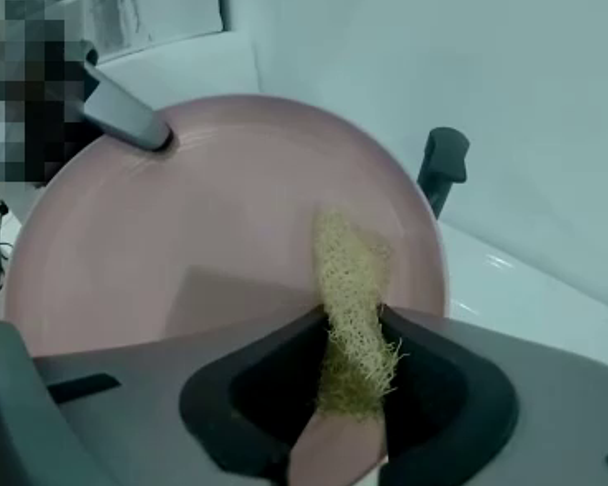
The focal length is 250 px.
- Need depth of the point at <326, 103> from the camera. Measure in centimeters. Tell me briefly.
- 38 cm or so.
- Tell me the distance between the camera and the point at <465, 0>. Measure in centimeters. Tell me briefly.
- About 15 cm.
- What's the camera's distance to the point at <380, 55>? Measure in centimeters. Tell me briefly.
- I'd say 26 cm.
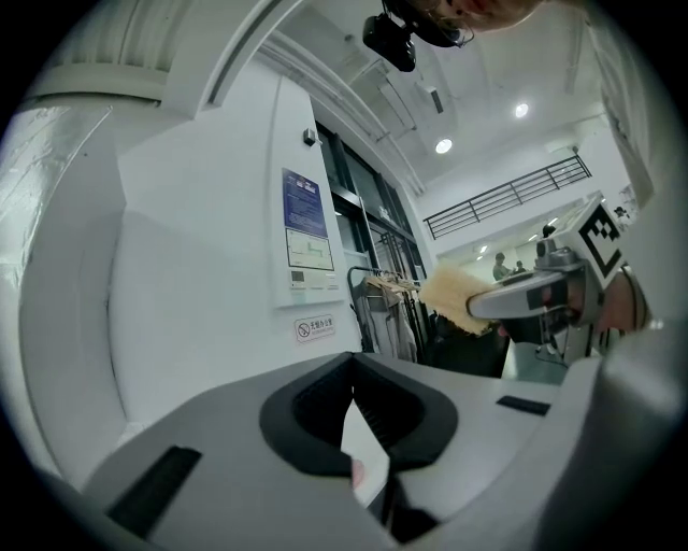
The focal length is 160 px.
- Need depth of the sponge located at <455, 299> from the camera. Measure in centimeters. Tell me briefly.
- 15 cm or so.
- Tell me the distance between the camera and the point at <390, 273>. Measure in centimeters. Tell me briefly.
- About 150 cm.
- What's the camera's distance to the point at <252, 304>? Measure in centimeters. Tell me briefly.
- I'd say 58 cm.
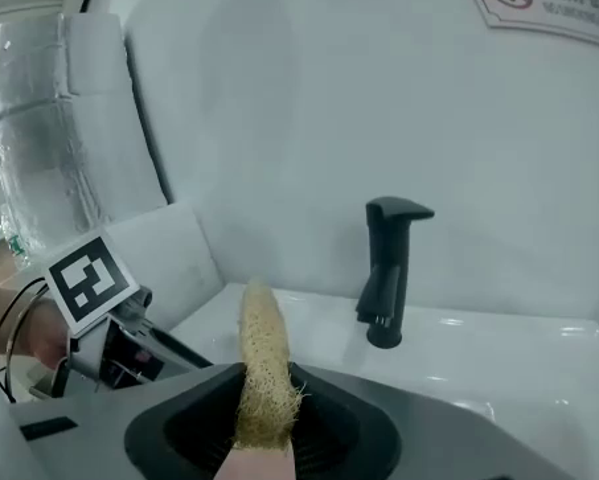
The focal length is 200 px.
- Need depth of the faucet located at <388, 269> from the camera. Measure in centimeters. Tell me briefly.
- 18 cm or so.
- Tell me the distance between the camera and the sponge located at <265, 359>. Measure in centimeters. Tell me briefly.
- About 9 cm.
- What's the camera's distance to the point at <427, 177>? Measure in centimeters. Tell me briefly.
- I'd say 23 cm.
